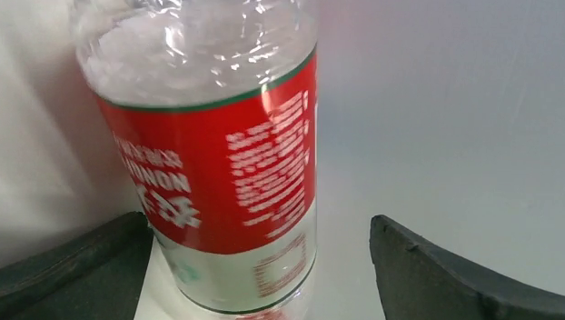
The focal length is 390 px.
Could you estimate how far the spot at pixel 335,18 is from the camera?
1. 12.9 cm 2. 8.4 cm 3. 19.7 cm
1. 12.9 cm
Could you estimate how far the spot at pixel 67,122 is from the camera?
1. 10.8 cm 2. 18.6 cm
1. 10.8 cm
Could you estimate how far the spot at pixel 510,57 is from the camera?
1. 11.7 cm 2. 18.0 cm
1. 11.7 cm
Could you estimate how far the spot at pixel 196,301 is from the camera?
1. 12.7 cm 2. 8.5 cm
1. 12.7 cm
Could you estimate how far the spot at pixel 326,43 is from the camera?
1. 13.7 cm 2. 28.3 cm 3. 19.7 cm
1. 13.7 cm
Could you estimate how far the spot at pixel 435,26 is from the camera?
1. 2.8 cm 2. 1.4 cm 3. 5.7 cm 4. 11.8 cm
4. 11.8 cm
